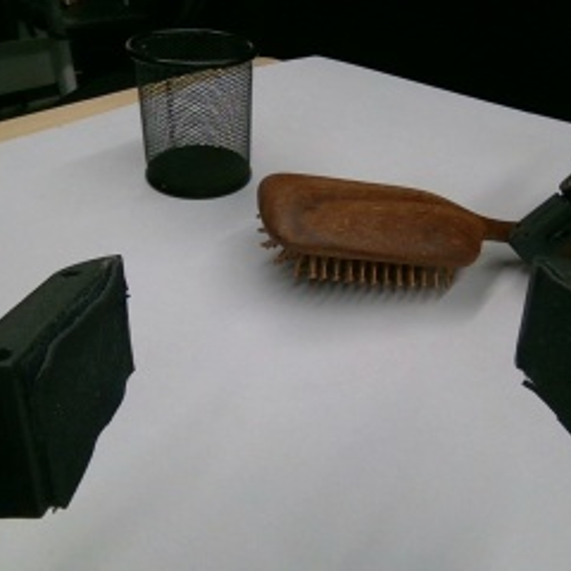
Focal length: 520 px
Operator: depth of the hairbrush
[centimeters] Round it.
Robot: About 30 cm from the camera.
